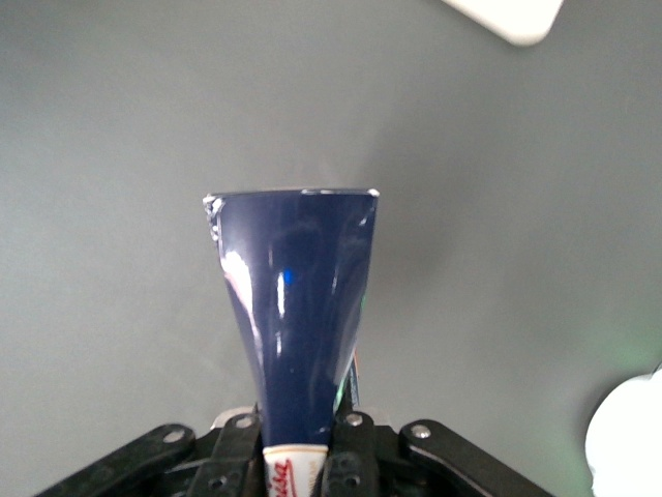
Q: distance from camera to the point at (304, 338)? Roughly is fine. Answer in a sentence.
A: It's roughly 11 cm from the lens.
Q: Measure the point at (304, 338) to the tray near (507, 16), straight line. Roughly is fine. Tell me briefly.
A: approx 42 cm
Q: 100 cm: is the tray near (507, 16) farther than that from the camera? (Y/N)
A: N
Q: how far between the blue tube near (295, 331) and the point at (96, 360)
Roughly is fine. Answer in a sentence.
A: The distance is about 35 cm.
